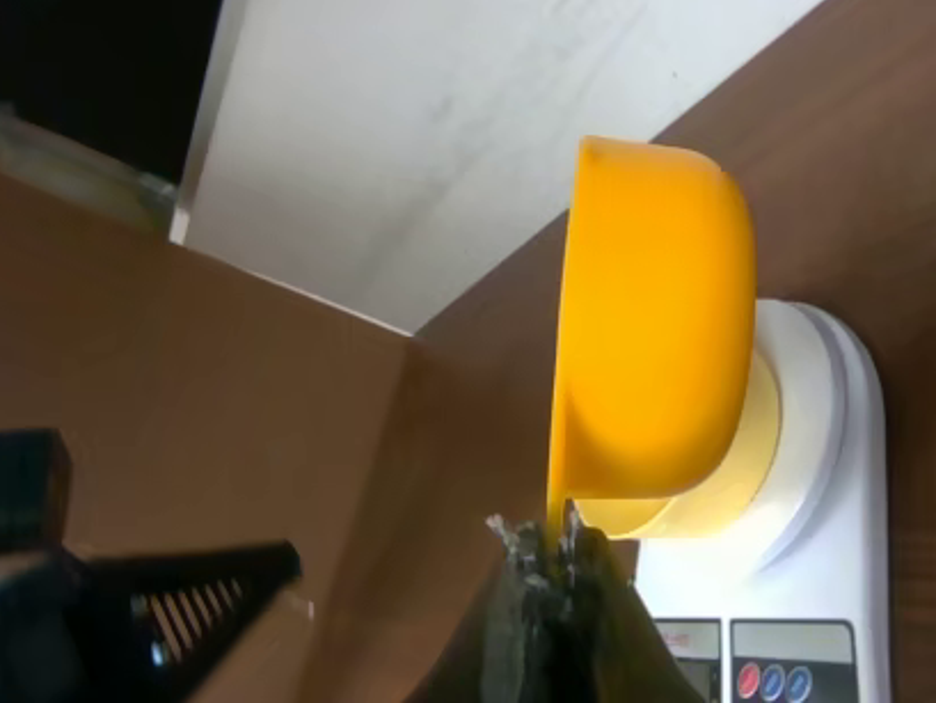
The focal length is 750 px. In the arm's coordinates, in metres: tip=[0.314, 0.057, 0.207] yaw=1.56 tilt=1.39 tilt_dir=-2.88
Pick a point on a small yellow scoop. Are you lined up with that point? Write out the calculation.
Small yellow scoop: at (657, 298)
Where the gripper would land if lowered straight down: right of the image
Error right in the image ≈ 0.022 m, ignoring height (the point only appears left of the landing spot because of the viewpoint)
Error up in the image ≈ 0.030 m
Image right, in the arm's axes = (cos(yaw), sin(yaw)) = (cos(1.56), sin(1.56)) = (0.011, 1.000)
Image up, in the arm's axes = (-sin(yaw), cos(yaw)) = (-1.000, 0.011)
Move = error right * image right + error up * image up = 0.022 * (0.011, 1.000) + 0.030 * (-1.000, 0.011) = (-0.030, 0.022) m
Goal = tip + move = (0.314, 0.057) + (-0.030, 0.022) = (0.284, 0.079) m
Length of the move = sqrt((-0.030)^2 + 0.022^2) = 0.037 m
Lined up (within 0.02 m)? 0.037 >= 0.02, so no
